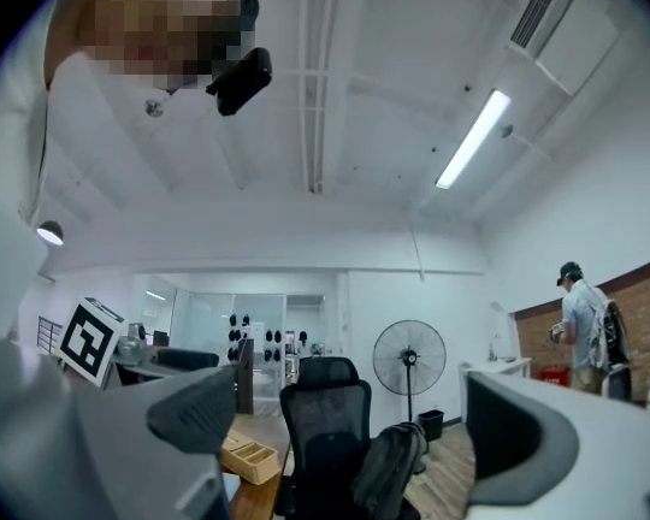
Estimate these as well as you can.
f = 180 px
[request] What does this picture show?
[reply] It shows a white-walled office with desks, office chairs, a large fan and a person in a cap standing on the right.
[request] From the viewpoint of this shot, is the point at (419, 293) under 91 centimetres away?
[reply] No
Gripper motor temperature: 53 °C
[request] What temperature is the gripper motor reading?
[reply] 53 °C
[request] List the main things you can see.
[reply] Office chairs, desks, a standing fan, a black-and-white marker, a wooden tray, a bin, ceiling lights and people.
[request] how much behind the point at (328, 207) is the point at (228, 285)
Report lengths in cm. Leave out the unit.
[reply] 149
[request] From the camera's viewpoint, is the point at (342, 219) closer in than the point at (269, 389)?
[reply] Yes
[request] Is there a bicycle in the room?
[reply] No, there is no bicycle in view.
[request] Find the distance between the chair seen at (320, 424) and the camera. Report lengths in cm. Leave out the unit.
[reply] 75
